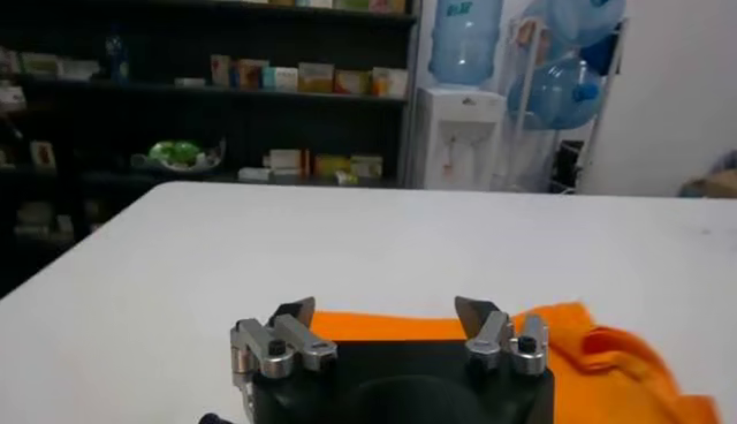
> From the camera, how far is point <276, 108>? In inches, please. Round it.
roughly 69 inches
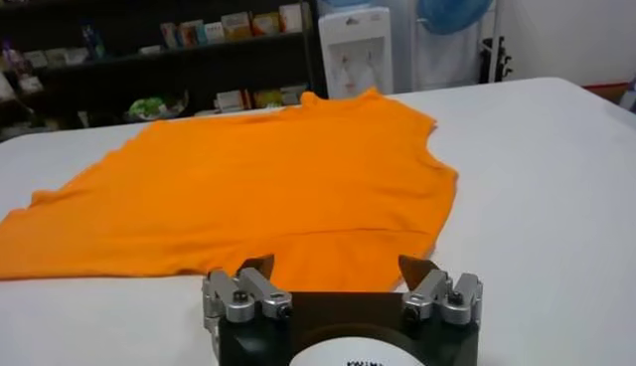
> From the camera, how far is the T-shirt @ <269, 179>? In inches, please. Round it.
roughly 16 inches
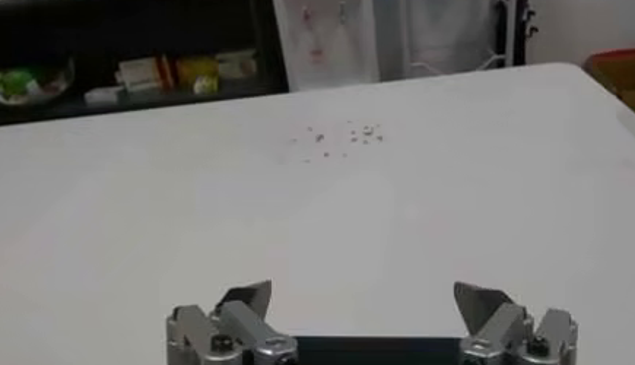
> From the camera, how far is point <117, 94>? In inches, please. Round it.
roughly 71 inches
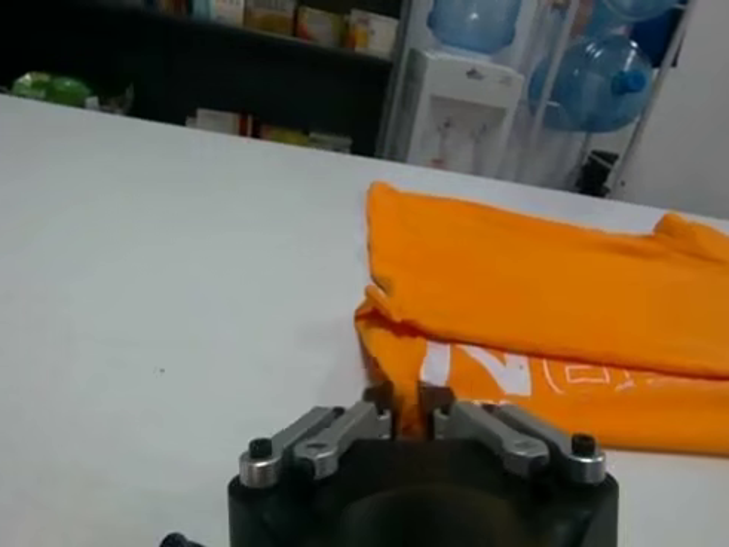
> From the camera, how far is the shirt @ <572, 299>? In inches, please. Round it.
roughly 14 inches
